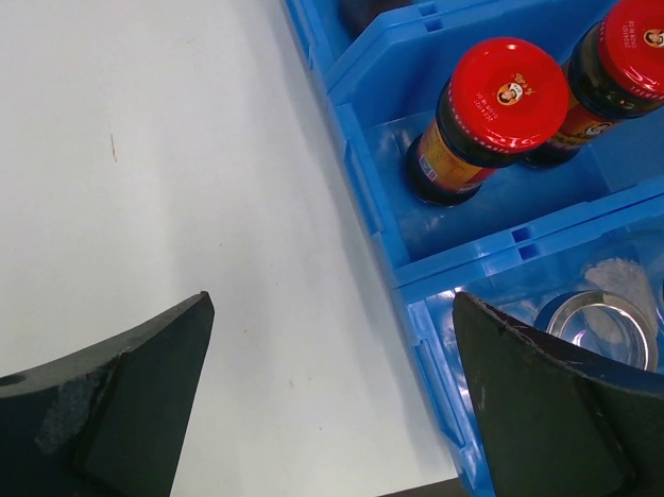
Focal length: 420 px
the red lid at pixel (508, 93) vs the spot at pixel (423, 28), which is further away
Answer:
spot at pixel (423, 28)
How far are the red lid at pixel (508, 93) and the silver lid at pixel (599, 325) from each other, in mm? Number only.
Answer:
147
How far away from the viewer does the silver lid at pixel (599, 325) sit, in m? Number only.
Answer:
0.244
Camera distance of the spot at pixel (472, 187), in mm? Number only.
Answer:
304
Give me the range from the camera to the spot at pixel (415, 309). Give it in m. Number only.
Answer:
0.287
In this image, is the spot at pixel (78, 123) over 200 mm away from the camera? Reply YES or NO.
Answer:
YES
